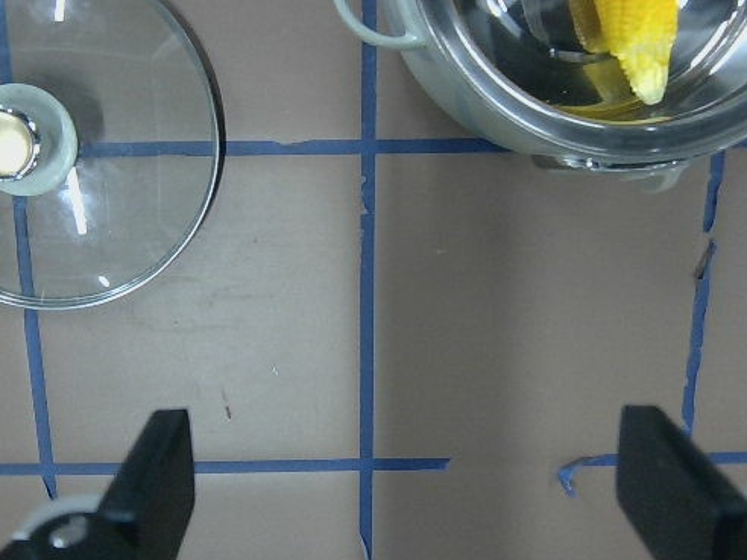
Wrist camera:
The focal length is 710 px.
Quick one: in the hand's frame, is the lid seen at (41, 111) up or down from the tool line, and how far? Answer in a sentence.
The tool-frame vertical offset from the gripper line to the lid seen at (41, 111) comes out to 6.6 cm up.
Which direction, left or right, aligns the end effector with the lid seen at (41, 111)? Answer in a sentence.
With respect to the fingers, the lid seen at (41, 111) is located on the left.
